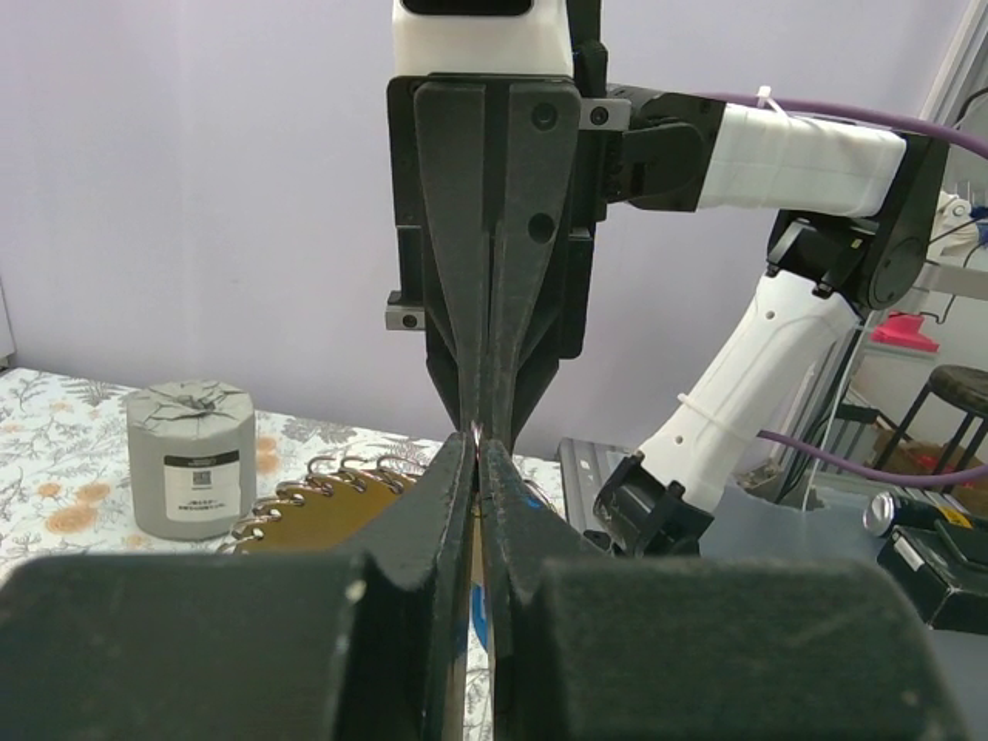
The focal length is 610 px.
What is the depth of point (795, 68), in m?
0.626
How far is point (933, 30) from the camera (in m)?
0.606
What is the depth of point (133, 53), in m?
0.652
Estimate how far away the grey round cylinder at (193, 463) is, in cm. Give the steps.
Physical span ≈ 14.6 cm
Edges: (188, 381), (198, 538)
Apparent span = √((198 - 188)² + (538 - 381)²) = 157 px
Distance = focal length · physical span / apparent span = 610 · 14.6 / 157 = 56.7 cm
